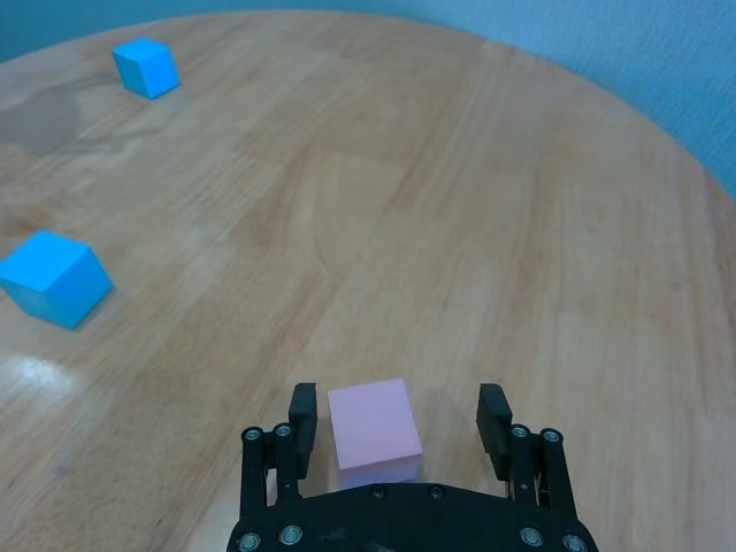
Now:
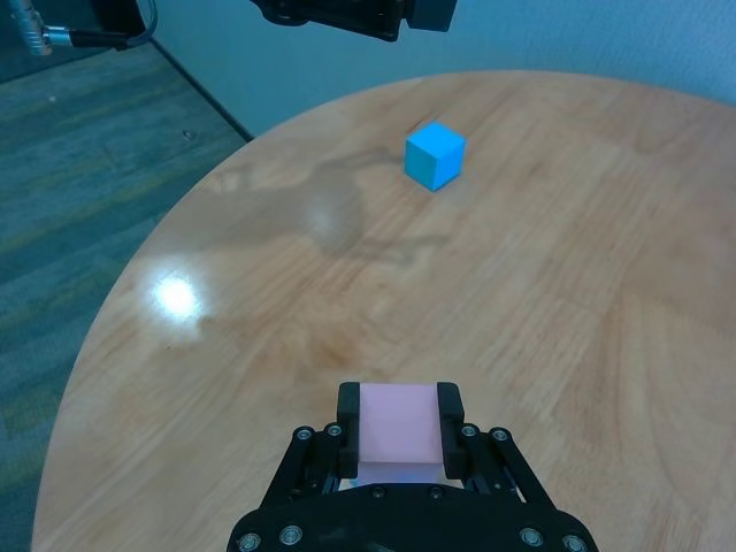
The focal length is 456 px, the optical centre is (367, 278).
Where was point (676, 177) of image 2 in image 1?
[371, 70]
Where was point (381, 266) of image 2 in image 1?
[89, 156]
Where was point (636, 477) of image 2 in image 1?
[293, 263]
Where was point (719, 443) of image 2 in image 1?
[365, 230]
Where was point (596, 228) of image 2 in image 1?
[295, 109]
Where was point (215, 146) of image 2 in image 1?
hidden
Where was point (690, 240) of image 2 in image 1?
[372, 108]
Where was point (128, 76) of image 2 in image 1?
out of view
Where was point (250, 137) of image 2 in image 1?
hidden
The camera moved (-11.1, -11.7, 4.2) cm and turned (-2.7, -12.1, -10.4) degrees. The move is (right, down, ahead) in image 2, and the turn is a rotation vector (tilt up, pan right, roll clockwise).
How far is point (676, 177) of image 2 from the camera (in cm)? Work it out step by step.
Match in image 1: (371, 70)
Lens distortion: small
Corrected for the turn = (371, 70) rotated by (2.7, 12.1, 10.4) degrees = (512, 49)
Parallax in x = 512 - 676 = -164 px
Pixels from centre = 512 - 367 = 145 px
Depth = (focal length * move right - pixels from centre * move ahead) / parallax = (456 * (-11.1) - 145 * 4.2) / (-164) = (-5061.6 - 609) / (-164) = -5670.6 / (-164) = 34.6 cm
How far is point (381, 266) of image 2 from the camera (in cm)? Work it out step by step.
Match in image 1: (89, 156)
Lens distortion: small
Corrected for the turn = (89, 156) rotated by (2.7, 12.1, 10.4) degrees = (229, 109)
Parallax in y = 109 - 266 = -157 px
Pixels from centre = 109 - 278 = -169 px
Depth = (focal length * move down - pixels from centre * move ahead) / parallax = (456 * (-11.7) - (-169) * 4.2) / (-157) = (-5335.2 - (-709.8)) / (-157) = -4625.4 / (-157) = 29.5 cm
